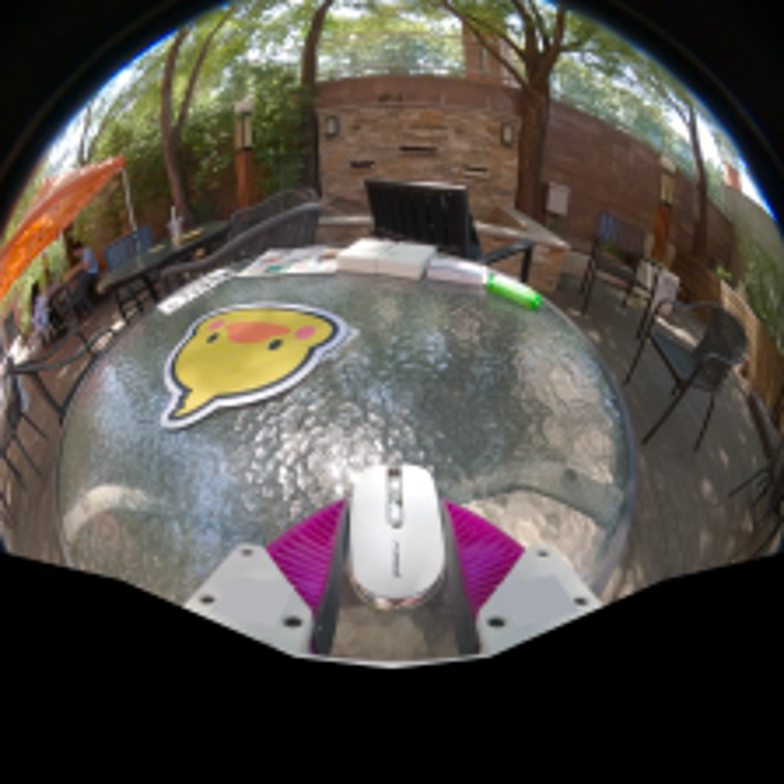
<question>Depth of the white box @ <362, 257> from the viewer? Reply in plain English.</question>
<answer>Depth: 0.496 m.</answer>
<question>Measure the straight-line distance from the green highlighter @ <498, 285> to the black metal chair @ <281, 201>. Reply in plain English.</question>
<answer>Estimated: 2.243 m.</answer>
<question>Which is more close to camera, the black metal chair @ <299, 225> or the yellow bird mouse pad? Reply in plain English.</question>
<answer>The yellow bird mouse pad, by the look of it.</answer>
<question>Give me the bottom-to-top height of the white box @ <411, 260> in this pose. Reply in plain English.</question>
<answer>It's 0.031 m tall.</answer>
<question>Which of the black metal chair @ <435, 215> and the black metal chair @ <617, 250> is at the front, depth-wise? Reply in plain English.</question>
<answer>The nearer one is the black metal chair @ <435, 215>.</answer>
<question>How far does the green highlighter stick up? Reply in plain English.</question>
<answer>I'd say 0.022 m.</answer>
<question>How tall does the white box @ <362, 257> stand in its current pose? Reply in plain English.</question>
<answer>It's 0.032 m tall.</answer>
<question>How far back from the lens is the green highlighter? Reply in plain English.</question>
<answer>0.450 m from the camera.</answer>
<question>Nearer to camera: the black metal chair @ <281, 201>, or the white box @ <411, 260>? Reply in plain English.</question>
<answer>The white box, by the look of it.</answer>
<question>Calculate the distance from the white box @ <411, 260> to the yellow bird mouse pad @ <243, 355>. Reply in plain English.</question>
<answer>roughly 0.317 m</answer>
